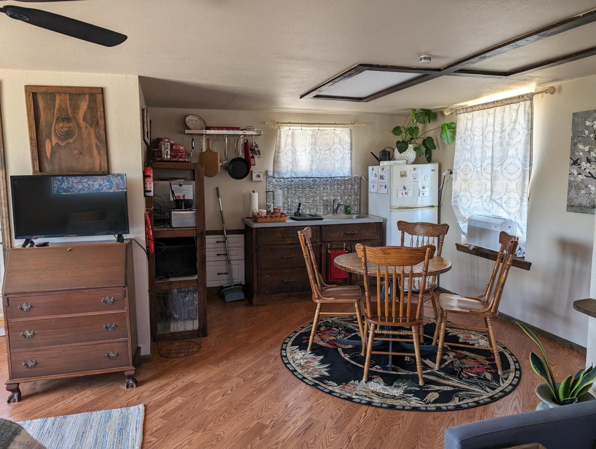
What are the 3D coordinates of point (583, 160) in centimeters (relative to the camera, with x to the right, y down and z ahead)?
(216, -48, 324)

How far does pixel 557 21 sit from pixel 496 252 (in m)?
2.47

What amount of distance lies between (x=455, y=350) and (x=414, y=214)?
1825mm

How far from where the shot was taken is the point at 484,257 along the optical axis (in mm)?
4215

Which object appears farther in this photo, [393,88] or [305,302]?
[305,302]

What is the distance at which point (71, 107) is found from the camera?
9.67 ft

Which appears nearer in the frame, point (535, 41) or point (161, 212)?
point (535, 41)

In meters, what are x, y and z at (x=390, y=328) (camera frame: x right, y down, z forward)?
(0.78, 0.87, 3.62)

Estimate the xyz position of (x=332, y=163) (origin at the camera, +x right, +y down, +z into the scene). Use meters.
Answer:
(0.43, -0.75, 5.31)

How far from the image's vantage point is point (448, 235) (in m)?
4.86

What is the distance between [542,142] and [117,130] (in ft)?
11.1

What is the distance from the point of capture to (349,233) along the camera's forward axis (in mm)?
4832

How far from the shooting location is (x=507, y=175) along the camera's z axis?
392 cm

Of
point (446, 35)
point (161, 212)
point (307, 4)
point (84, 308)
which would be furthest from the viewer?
point (161, 212)

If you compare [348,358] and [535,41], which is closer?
[535,41]

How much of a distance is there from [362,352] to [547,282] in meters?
1.72

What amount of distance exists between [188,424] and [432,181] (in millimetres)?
3615

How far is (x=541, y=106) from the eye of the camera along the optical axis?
11.8 ft

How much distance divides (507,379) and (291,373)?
147cm

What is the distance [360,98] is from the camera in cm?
415

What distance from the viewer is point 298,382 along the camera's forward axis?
2920 millimetres

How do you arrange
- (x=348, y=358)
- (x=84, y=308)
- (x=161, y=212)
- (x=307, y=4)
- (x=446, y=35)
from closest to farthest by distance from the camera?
(x=307, y=4) → (x=446, y=35) → (x=84, y=308) → (x=348, y=358) → (x=161, y=212)

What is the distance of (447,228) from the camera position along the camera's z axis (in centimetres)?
381
